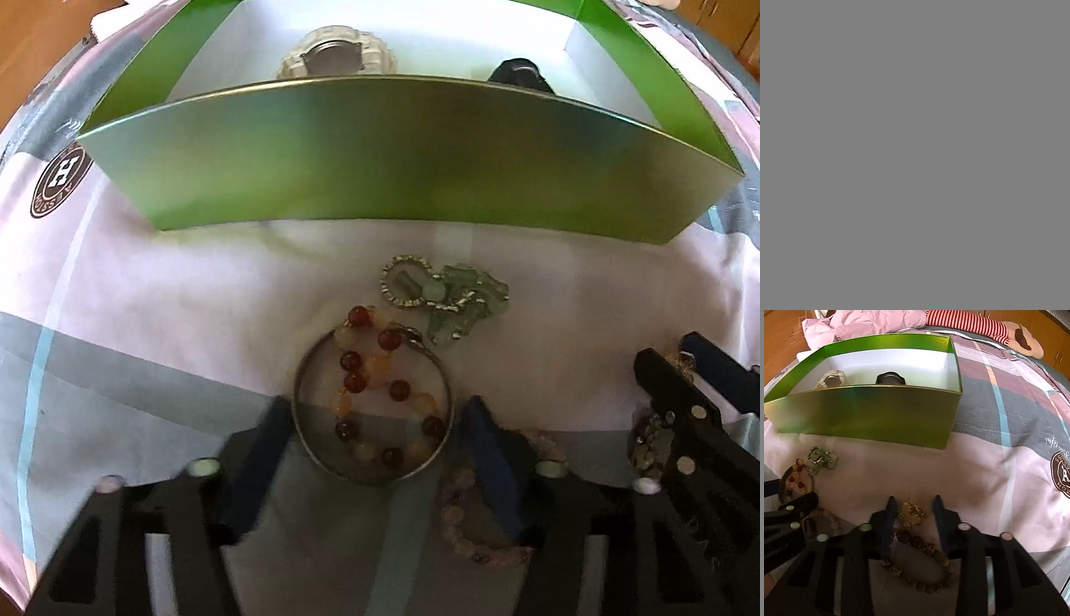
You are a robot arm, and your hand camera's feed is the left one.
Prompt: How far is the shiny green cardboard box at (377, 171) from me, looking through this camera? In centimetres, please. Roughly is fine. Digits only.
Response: 11

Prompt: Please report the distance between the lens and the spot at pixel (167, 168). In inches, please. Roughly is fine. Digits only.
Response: 4

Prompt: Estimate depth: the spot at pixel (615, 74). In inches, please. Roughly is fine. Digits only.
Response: 6

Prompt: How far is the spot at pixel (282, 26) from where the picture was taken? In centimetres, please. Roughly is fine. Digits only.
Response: 20

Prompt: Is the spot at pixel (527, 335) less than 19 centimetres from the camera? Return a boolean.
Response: True

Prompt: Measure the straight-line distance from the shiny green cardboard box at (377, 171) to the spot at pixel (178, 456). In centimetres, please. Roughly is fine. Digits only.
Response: 13

